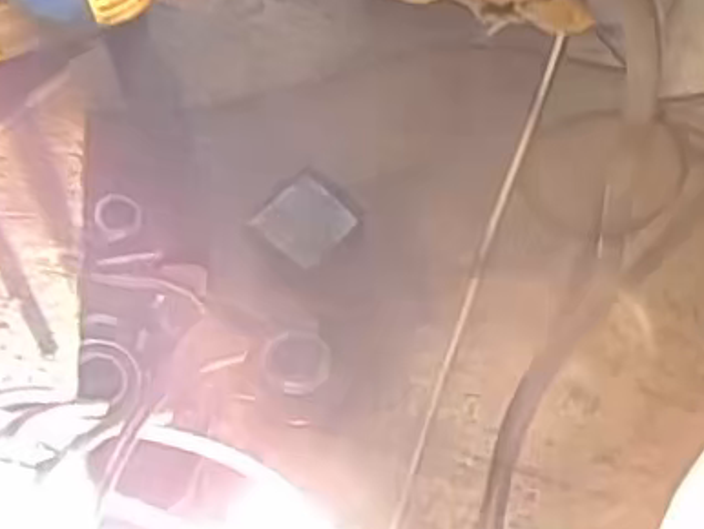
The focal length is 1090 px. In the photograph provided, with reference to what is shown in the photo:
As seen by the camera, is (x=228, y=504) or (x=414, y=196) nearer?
(x=228, y=504)

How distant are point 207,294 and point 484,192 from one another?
39.8cm

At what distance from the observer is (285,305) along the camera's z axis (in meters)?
1.29

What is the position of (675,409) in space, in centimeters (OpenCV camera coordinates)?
(37.2, 16.6, 127.5)

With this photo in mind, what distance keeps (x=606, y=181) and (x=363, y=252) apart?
0.32 m

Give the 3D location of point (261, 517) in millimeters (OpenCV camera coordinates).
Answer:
(-97, 269, 1167)

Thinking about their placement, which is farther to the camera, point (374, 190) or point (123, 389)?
point (374, 190)

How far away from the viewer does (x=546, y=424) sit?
128.4 cm

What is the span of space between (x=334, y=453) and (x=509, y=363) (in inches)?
9.21

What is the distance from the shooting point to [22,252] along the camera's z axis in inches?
16.31

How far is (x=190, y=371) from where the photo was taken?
116.2 centimetres

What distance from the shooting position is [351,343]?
129.5 cm

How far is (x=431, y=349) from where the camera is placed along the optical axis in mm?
1314

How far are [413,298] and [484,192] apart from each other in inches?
7.20

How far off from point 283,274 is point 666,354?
465 mm

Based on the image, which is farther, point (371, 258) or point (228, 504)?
point (371, 258)

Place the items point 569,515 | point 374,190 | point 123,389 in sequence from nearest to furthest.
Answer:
point 123,389
point 569,515
point 374,190

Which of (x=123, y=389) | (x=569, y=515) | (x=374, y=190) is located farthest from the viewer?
(x=374, y=190)

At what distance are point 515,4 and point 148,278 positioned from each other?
0.89 m

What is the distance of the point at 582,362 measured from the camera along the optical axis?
1.30 m

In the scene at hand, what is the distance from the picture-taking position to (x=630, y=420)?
127.7 centimetres

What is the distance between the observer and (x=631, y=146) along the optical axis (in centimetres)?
138.8

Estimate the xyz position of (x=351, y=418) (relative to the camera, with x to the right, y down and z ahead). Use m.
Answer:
(-0.001, 0.179, 1.271)
